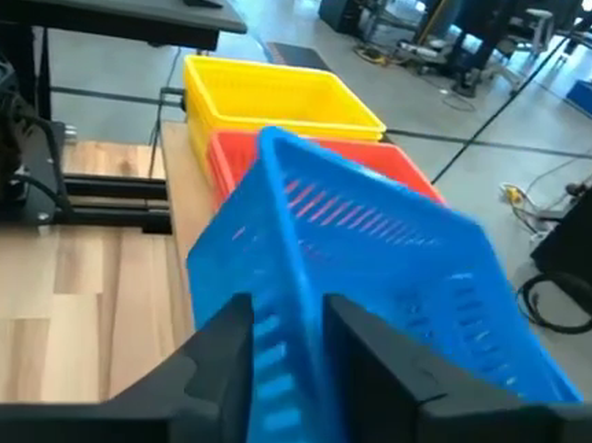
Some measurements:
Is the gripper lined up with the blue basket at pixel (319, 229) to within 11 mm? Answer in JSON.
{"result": false}
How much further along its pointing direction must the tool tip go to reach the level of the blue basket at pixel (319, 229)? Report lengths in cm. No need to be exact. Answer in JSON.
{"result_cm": 9}
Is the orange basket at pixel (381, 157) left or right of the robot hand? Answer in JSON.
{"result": "right"}
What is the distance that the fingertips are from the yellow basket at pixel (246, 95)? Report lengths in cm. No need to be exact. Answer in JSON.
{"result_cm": 35}
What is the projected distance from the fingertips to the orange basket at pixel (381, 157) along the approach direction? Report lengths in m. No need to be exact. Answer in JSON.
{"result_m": 0.25}
